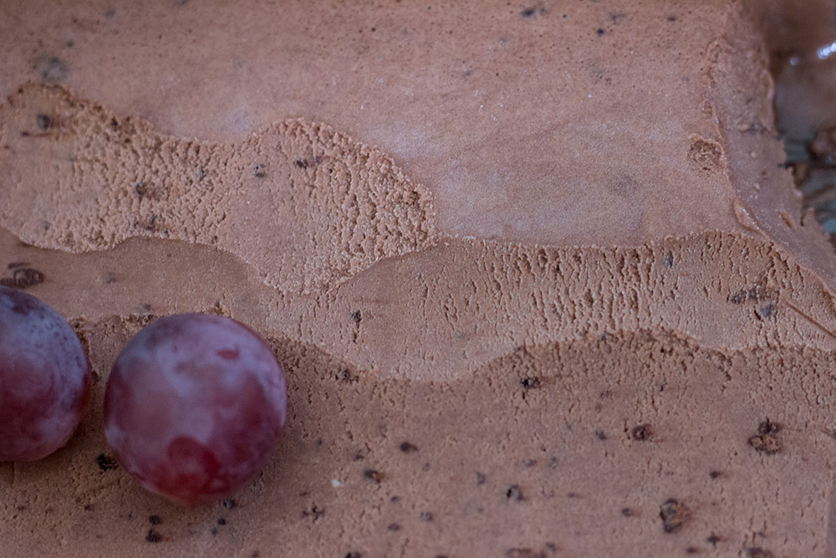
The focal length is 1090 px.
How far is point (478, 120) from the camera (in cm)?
14.7
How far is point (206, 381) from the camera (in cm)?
12.7
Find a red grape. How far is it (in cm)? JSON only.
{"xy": [195, 406], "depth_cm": 12.6}
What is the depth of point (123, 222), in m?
0.149
